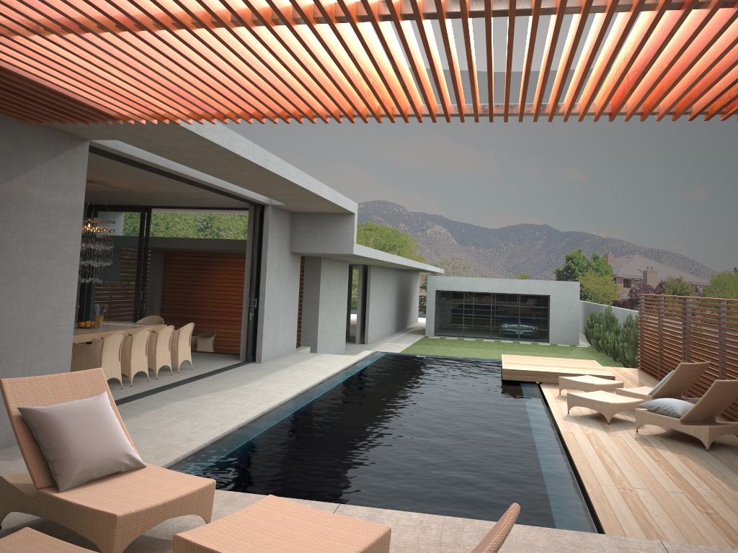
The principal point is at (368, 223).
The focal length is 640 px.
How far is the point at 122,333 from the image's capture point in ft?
30.6

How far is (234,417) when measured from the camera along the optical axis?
316 inches

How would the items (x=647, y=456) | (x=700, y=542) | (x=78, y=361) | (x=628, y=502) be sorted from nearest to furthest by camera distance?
(x=700, y=542) < (x=628, y=502) < (x=647, y=456) < (x=78, y=361)

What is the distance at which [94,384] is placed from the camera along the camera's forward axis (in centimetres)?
420

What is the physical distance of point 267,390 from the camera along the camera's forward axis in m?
9.96

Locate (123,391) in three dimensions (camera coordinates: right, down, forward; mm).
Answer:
(-3567, 2448, 9258)

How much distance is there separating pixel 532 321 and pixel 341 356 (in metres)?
16.2

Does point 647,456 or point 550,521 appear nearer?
point 550,521

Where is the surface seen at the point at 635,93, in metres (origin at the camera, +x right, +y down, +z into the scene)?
(1.86, -0.91, 4.45)

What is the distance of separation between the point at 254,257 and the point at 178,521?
30.8ft

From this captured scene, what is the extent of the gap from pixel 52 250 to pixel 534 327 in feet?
81.2

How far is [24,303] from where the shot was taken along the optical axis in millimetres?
6431

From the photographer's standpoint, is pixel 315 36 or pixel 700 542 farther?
pixel 700 542

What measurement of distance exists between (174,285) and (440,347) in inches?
416

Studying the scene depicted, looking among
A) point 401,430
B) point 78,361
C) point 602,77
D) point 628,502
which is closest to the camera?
point 602,77

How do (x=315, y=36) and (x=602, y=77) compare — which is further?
(x=602, y=77)

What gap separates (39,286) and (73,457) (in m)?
3.58

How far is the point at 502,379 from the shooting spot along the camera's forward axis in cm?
1220

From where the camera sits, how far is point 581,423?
337 inches

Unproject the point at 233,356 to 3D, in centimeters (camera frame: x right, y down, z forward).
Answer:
(-289, 286, 1362)

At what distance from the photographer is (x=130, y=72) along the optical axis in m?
4.20

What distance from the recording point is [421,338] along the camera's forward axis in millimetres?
28167

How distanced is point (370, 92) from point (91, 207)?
1216 cm
